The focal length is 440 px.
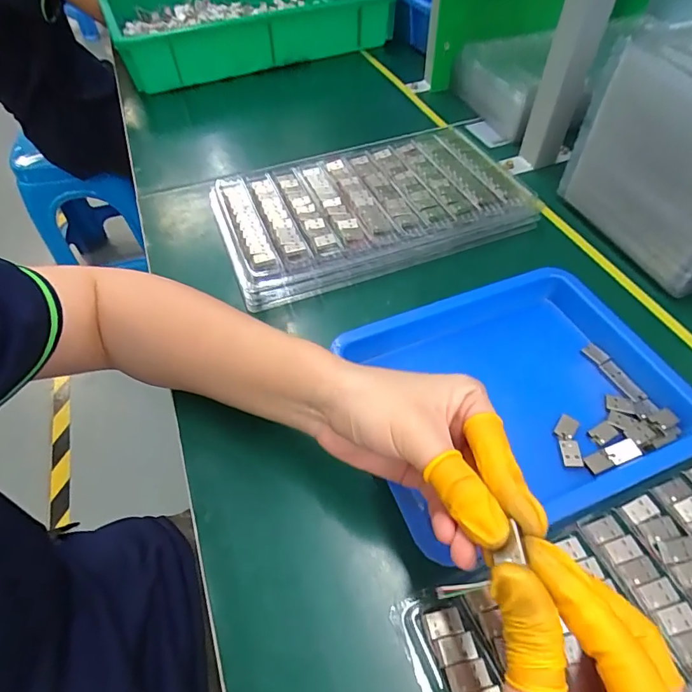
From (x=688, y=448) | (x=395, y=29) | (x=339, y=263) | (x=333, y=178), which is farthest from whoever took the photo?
(x=395, y=29)

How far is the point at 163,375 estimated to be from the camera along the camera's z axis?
0.314 metres

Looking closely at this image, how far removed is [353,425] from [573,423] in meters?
0.173

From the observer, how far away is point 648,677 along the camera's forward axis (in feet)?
0.450

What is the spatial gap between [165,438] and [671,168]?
4.283ft

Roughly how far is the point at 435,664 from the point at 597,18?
1.692 feet

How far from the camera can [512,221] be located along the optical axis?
429 mm

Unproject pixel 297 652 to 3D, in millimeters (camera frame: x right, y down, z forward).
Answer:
(-26, 165, 237)

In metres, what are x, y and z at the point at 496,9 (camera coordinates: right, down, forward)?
(0.208, -0.465, 0.609)

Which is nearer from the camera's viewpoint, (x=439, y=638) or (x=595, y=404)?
(x=439, y=638)

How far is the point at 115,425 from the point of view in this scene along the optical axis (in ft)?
4.121

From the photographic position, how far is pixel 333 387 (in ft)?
0.745

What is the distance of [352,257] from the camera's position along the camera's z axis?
392 mm

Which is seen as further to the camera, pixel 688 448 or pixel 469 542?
pixel 688 448

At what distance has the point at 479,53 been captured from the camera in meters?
0.584

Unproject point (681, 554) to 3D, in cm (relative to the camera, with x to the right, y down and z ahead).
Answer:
(19.1, 11.9, 25.1)

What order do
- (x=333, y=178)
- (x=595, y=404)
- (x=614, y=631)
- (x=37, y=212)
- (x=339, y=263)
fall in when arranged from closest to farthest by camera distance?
(x=614, y=631)
(x=595, y=404)
(x=339, y=263)
(x=333, y=178)
(x=37, y=212)

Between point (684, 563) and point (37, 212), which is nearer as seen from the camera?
point (684, 563)

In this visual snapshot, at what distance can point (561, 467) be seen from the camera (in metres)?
0.288

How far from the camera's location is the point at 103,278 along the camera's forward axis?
1.040ft

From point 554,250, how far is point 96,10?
86.4cm

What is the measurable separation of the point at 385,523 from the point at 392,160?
0.369 m

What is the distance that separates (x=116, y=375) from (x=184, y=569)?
1004 mm
